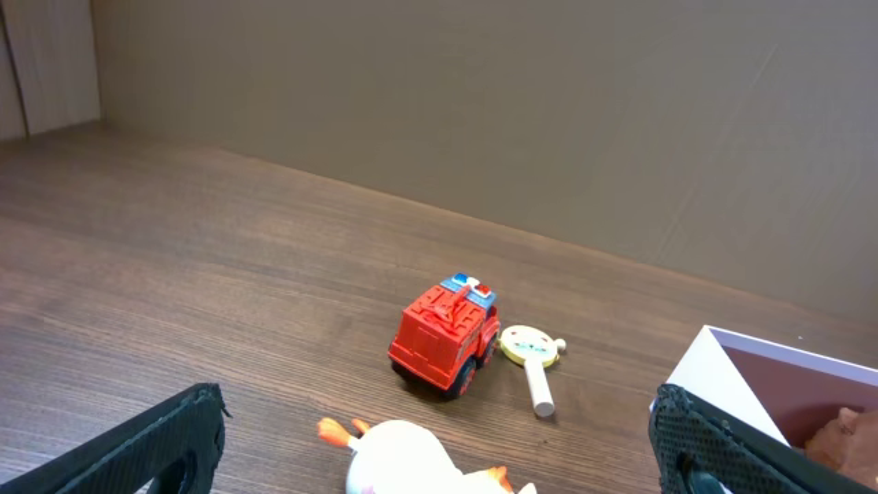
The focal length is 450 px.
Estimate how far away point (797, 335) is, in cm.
54.9
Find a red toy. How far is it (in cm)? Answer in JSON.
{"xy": [449, 327], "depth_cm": 29.8}
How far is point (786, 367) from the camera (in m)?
0.328
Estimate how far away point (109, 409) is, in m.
0.261
